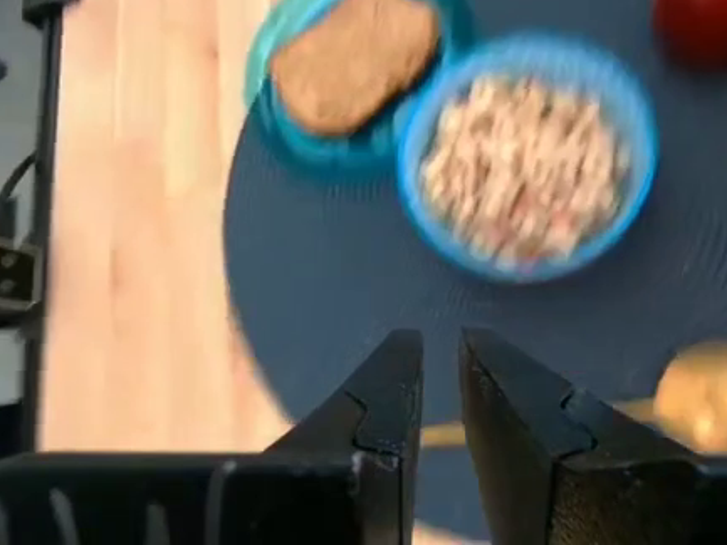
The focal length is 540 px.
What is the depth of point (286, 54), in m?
0.37
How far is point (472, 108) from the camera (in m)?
0.28
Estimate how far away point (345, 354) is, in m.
0.32
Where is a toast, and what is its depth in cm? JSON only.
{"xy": [355, 61], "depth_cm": 35.7}
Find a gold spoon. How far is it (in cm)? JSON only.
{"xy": [721, 408], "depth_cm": 25.2}
